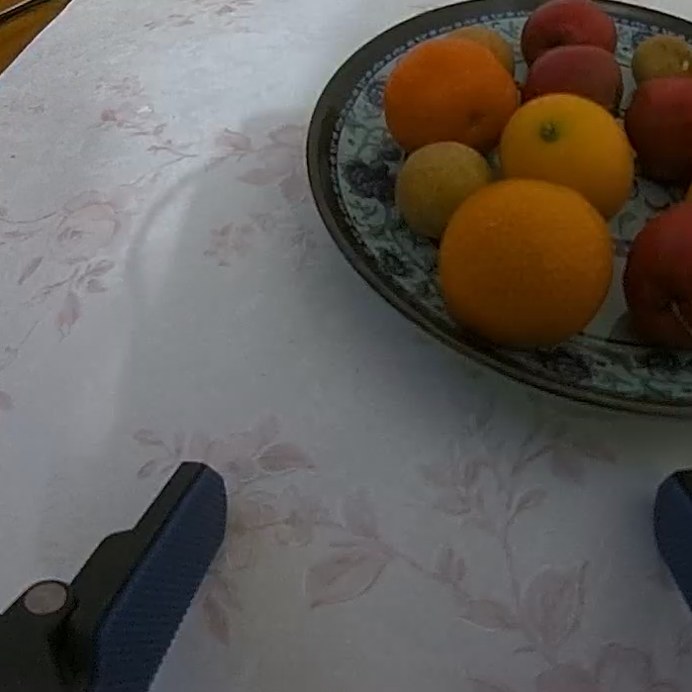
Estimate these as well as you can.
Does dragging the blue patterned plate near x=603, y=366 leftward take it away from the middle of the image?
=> No.
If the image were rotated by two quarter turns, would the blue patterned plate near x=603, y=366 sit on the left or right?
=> Left.
